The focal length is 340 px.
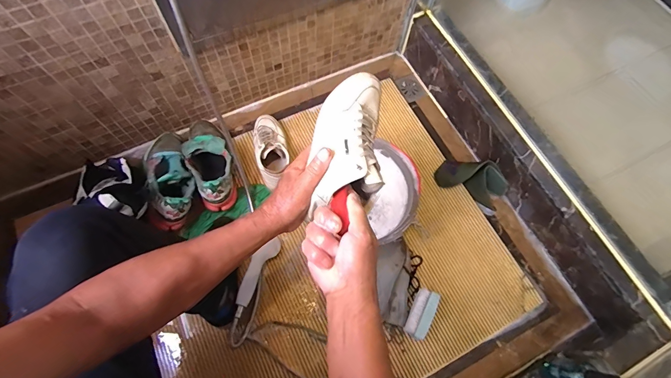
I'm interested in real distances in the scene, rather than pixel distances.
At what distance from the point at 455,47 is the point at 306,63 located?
458 mm

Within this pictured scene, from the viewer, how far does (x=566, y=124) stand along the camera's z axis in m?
1.162

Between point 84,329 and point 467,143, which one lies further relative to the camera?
point 467,143

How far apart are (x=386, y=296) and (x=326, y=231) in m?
0.508

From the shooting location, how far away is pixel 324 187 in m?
0.461

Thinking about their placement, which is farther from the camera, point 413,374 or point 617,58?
point 617,58

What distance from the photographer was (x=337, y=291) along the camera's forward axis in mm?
409

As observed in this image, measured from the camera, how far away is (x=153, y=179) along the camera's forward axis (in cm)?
87.9

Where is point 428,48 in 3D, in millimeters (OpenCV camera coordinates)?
(294, -442, 1071)

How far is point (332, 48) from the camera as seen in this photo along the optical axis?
1.061m

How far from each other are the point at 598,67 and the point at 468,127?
2.112 feet

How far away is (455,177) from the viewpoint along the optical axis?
0.994 metres

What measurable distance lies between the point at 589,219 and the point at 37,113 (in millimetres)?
1372

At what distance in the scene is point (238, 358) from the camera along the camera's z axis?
2.654 feet

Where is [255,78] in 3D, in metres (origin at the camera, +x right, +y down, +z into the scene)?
(-0.242, -0.335, 1.028)

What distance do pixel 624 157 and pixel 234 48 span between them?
4.074ft

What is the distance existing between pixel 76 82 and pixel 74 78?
0.036 ft

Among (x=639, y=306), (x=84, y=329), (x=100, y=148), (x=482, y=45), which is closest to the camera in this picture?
(x=84, y=329)

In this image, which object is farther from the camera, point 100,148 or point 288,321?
point 100,148

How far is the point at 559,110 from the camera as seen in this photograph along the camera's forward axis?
3.884ft

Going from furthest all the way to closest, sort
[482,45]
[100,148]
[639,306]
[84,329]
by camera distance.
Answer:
[482,45]
[100,148]
[639,306]
[84,329]

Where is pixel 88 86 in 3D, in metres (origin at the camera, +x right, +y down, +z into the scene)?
(-0.593, -0.245, 0.815)

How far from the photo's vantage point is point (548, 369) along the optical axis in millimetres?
790
